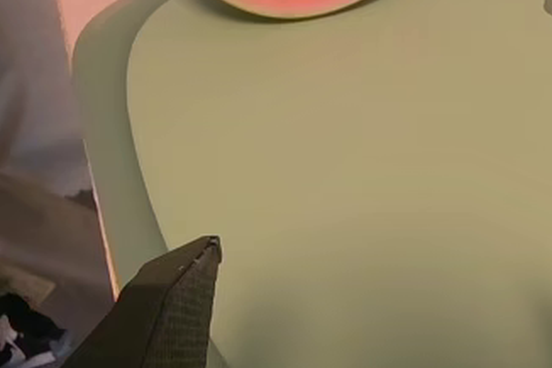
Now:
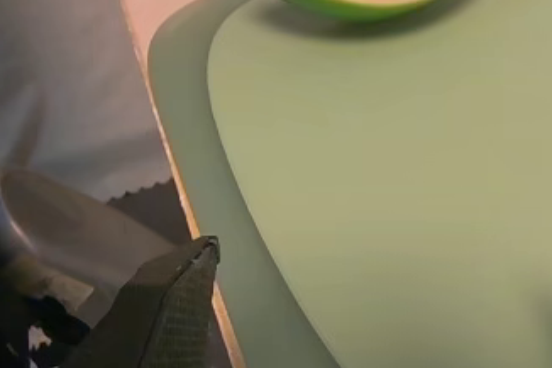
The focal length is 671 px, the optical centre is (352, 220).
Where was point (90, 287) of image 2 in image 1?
[52, 283]
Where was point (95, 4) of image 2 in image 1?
out of view
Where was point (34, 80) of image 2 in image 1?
[10, 73]
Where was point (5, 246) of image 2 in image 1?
out of view
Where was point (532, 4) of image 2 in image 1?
out of view
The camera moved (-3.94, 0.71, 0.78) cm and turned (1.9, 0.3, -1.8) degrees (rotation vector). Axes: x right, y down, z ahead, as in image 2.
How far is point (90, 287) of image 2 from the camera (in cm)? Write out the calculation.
Match in image 1: (52, 283)
Lens distortion: small
Without the rotation = (52, 283) rotated by (-1.9, -0.3, 1.8) degrees = (45, 296)
Shift in x = 45 − 90 = -45 px
Pixels from centre = 45 − 352 = -307 px
Depth = (focal length × move right − pixels from centre × move ahead) / shift = (671 × (-3.94) − (-307) × 0.78) / (-45) = (-2643.74 − (-239.46)) / (-45) = -2404.28 / (-45) = 53.4 cm
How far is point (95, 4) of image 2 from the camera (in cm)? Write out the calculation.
Match in image 1: out of view, so can't triangulate
Depth by eye ≈ 105.1 cm
